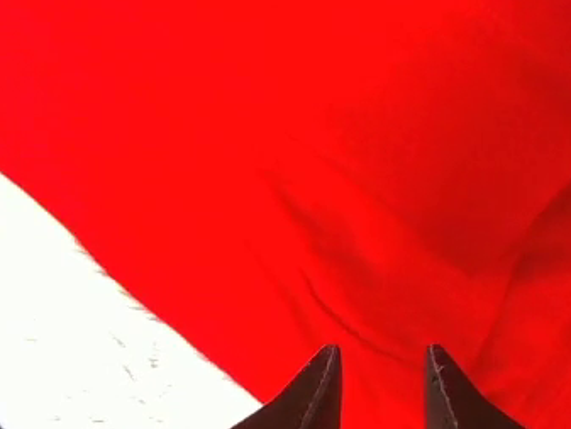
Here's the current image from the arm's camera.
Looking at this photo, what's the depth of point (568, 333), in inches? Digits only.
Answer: 6.9
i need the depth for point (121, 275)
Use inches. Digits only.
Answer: 9.6
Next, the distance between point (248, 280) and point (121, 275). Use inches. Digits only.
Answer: 2.1
